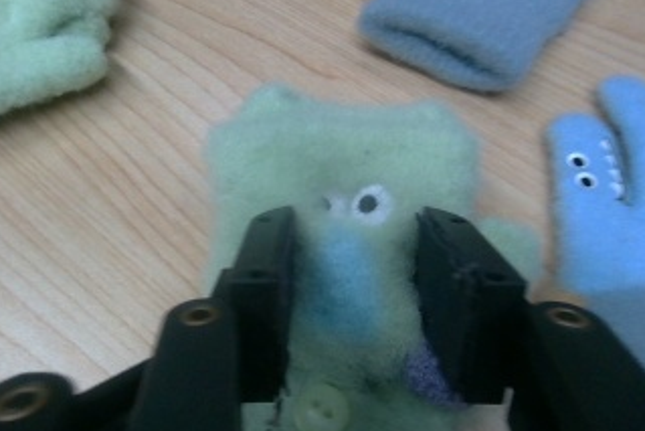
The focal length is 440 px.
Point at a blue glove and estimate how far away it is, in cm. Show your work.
Position in the image: (470, 31)
Edges: (366, 37), (553, 37)
Size in the image = 553 - 366 = 187 px
Real size ~ 6.2 cm
Distance from the camera = focal length * real size / size in the image = 440 * 6.2 / 187 = 14.6 cm
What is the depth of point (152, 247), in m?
0.12
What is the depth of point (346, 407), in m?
0.08
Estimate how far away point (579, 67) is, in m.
0.15
